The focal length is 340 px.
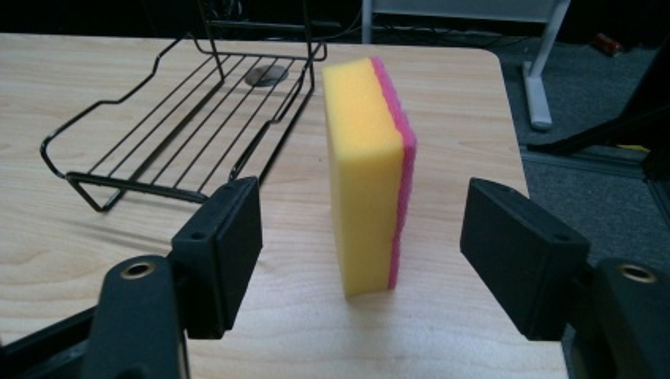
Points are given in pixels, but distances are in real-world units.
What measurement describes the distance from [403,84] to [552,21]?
4.431 feet

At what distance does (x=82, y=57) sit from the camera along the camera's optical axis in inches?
17.86

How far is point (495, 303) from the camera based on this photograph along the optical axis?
191 millimetres

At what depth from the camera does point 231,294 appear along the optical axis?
0.07 meters

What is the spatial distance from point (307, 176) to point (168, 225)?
0.11 meters

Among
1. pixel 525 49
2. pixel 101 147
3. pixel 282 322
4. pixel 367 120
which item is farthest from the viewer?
pixel 525 49

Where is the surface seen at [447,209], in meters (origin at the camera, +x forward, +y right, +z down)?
(0.239, 0.079, 0.014)

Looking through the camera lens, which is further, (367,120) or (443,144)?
(443,144)

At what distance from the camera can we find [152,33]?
1.29 meters

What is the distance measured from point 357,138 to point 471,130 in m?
0.21

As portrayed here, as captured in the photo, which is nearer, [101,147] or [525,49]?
[101,147]

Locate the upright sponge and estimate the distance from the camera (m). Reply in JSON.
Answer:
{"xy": [368, 169], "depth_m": 0.125}

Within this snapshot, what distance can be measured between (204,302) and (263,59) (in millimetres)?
391

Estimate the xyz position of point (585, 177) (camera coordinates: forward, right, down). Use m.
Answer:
(1.102, 0.812, -0.037)

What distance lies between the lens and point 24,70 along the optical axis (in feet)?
1.44

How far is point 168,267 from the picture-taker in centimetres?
6.5

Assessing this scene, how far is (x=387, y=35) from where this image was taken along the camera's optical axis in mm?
1895

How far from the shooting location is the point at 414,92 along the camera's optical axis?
343 mm
